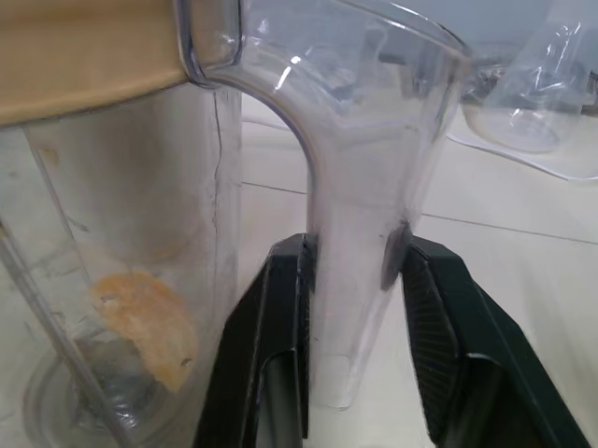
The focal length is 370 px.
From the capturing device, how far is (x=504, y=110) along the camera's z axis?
42.6cm

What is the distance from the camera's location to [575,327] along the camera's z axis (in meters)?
0.221

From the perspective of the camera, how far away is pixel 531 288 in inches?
9.52

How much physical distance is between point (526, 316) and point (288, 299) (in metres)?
0.216

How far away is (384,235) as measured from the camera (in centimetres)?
8.7

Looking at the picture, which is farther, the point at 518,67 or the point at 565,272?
the point at 518,67

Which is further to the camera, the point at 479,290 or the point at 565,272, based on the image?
the point at 565,272

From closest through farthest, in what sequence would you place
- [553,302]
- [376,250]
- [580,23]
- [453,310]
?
[453,310], [376,250], [553,302], [580,23]

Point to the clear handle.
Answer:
(361, 186)

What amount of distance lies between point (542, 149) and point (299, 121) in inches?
16.19

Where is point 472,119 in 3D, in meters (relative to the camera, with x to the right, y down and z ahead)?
(0.201, -0.118, 0.418)

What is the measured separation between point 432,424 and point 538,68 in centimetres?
45.4

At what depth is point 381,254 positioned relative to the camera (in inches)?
3.50

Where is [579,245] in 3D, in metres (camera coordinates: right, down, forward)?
(0.217, 0.016, 0.280)

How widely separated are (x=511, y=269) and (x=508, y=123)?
0.233 metres

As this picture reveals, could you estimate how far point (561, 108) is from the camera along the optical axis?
0.439 m

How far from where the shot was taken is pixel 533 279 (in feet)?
0.814

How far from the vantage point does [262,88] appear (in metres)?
0.070
